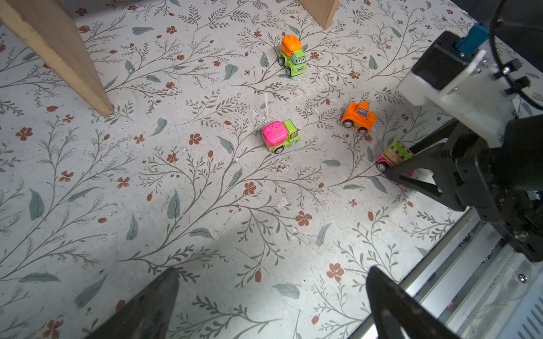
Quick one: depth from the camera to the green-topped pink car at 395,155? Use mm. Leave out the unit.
242
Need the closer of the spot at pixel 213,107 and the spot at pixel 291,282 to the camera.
spot at pixel 291,282
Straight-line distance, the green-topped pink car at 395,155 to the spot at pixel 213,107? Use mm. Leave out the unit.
251
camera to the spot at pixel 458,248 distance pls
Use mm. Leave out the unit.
240
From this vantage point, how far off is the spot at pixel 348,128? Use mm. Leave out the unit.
286
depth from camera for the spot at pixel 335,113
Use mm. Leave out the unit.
293
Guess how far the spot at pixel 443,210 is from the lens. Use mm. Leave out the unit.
255
